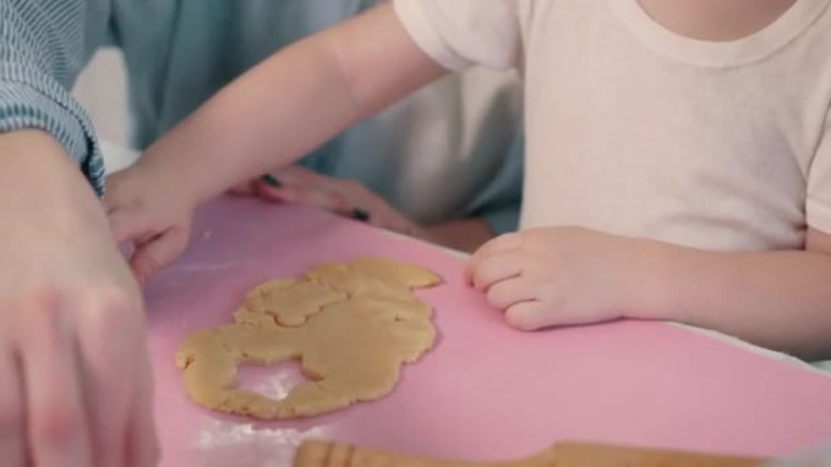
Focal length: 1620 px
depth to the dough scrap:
83 centimetres
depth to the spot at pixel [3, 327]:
57 centimetres
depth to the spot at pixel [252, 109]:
95 centimetres
